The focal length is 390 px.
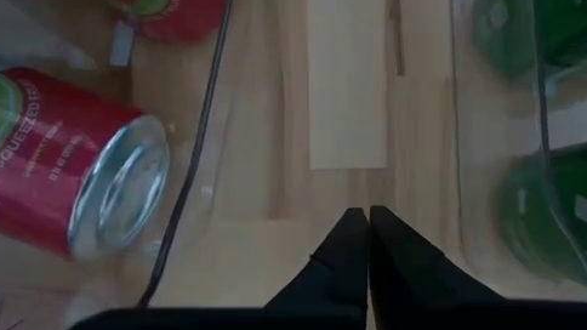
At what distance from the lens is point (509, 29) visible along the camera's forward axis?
179 millimetres

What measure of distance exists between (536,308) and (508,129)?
0.21 m

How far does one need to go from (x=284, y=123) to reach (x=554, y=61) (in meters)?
0.14

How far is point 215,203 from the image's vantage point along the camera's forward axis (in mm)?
206

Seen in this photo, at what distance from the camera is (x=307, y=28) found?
0.710ft

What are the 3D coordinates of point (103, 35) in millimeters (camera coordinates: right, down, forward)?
(-100, -68, 213)

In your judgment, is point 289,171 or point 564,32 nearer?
point 564,32

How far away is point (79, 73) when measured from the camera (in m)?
0.21

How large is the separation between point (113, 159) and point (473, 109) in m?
0.18

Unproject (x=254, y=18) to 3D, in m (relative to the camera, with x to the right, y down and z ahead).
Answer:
(-0.021, -0.080, 0.216)

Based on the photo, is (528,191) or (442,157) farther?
(442,157)

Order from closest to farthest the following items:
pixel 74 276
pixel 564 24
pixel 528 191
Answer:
1. pixel 564 24
2. pixel 528 191
3. pixel 74 276

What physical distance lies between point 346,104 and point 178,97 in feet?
0.29

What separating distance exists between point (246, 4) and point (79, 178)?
129 millimetres

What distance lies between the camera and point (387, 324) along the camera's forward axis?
77 millimetres

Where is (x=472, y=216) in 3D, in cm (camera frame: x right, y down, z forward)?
(9.7, 2.8, 20.7)

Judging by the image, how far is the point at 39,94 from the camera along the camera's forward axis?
0.15 meters

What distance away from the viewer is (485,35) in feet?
0.65

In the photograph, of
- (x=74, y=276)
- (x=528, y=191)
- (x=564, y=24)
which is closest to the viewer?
(x=564, y=24)

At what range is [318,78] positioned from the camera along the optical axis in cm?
21.4

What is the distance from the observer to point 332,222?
0.21 meters

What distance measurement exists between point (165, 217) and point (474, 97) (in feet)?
0.59

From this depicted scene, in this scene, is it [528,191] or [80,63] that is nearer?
[528,191]
